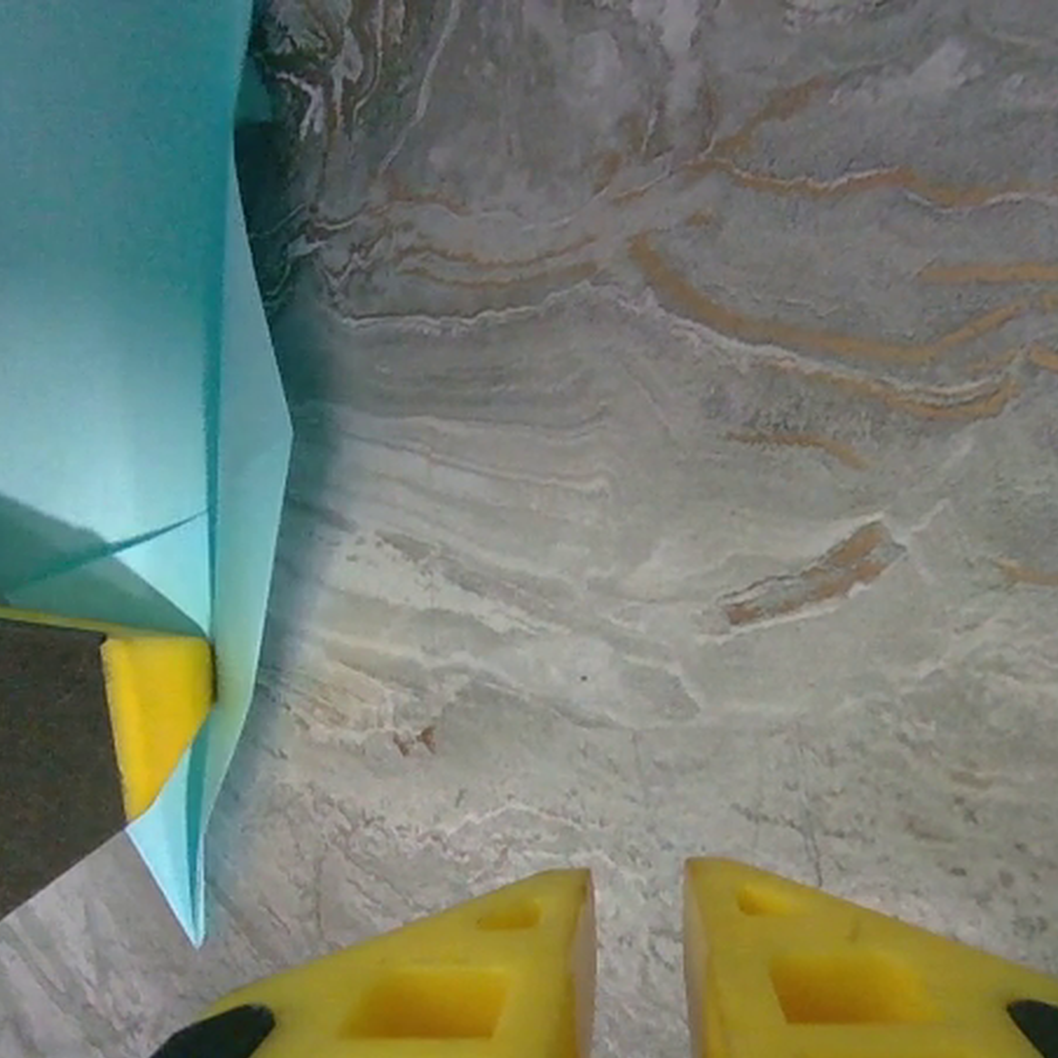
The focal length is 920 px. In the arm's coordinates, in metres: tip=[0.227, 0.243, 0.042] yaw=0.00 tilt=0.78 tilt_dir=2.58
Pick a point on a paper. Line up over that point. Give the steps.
Paper: at (83, 399)
Spot straight below the gripper: (779, 834)
Error right in the image ≈ -0.129 m
Error up in the image ≈ 0.064 m
Image right, in the arm's axes = (cos(yaw), sin(yaw)) = (cos(0.00), sin(0.00)) = (1.000, 0.000)
Image up, in the arm's axes = (-sin(yaw), cos(yaw)) = (0.000, 1.000)
Move = error right × image right + error up × image up = -0.129 × (1.000, 0.000) + 0.064 × (0.000, 1.000) = (-0.129, 0.064) m
Target = tip + move = (0.227, 0.243) + (-0.129, 0.064) = (0.098, 0.307) m
Distance to move = √((-0.129)² + 0.064²) = 0.144 m
Lined up to begin with (within 0.02 m)? 0.144 ≥ 0.02, so no
